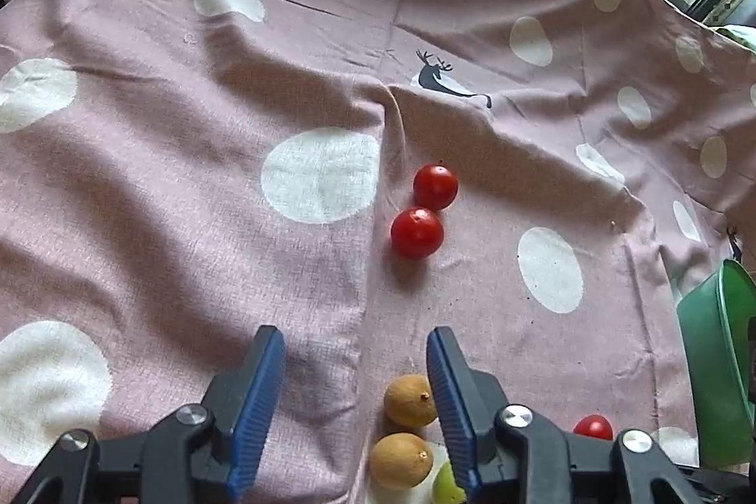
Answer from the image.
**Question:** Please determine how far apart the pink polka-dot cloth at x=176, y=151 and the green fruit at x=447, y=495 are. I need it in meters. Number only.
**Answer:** 0.214

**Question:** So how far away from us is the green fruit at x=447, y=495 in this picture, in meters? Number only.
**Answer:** 0.146

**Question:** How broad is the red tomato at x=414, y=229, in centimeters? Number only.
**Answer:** 2.9

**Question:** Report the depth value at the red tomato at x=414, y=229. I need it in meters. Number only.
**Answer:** 0.217

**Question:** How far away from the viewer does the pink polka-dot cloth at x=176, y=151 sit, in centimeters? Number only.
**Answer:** 20.3

